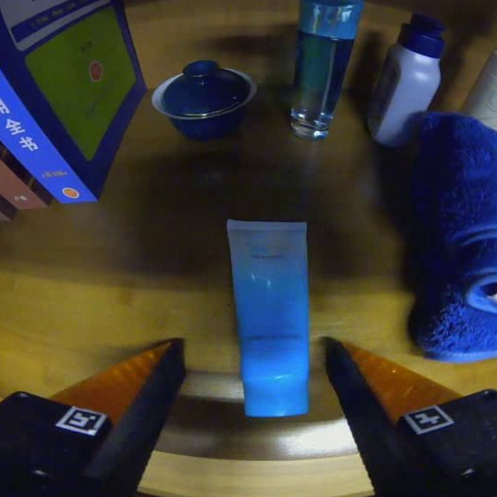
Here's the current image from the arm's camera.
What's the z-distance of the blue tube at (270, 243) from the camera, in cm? 16.3
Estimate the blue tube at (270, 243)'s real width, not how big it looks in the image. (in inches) 1.4
